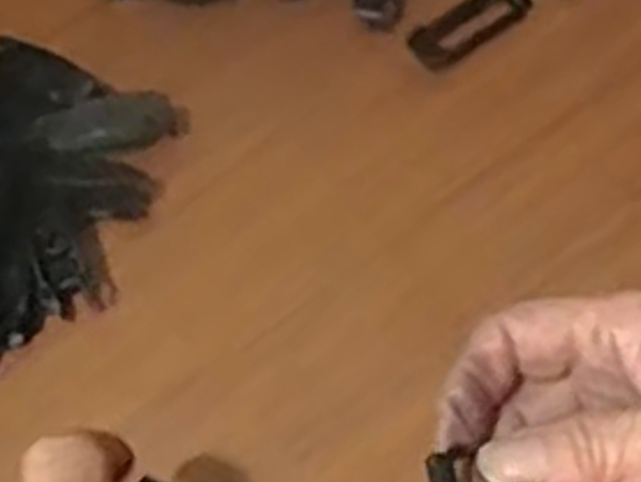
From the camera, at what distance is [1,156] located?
1.590 ft

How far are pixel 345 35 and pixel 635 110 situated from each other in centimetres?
12.0

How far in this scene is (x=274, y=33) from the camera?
54.5 cm

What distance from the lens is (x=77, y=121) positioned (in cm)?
50.3

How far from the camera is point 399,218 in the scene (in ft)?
1.61

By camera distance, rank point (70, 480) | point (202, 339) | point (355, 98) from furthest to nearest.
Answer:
point (355, 98) > point (202, 339) > point (70, 480)

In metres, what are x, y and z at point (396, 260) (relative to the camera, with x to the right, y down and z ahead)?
(0.027, 0.007, 0.481)

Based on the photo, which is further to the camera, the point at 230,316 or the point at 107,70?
the point at 107,70

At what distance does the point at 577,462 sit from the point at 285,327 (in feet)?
0.51

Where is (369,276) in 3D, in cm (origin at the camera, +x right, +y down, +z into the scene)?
(1.7, 1.3, 47.9)

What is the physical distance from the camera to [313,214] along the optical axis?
495mm

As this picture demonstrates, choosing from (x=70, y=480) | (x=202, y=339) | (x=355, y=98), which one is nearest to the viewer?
(x=70, y=480)

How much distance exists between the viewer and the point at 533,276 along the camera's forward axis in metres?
0.48

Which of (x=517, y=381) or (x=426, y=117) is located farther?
(x=426, y=117)

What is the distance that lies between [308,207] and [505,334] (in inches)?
5.72

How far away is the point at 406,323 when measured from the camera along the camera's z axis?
468mm

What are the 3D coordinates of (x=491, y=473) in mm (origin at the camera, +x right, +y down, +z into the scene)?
(44, 60, 348)

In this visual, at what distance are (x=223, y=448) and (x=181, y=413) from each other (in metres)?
0.02

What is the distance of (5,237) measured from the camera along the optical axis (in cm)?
46.9

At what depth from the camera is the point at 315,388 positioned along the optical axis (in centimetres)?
45.8

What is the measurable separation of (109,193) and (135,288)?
0.04m

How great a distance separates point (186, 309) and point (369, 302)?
64 mm

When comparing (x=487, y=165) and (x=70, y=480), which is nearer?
(x=70, y=480)
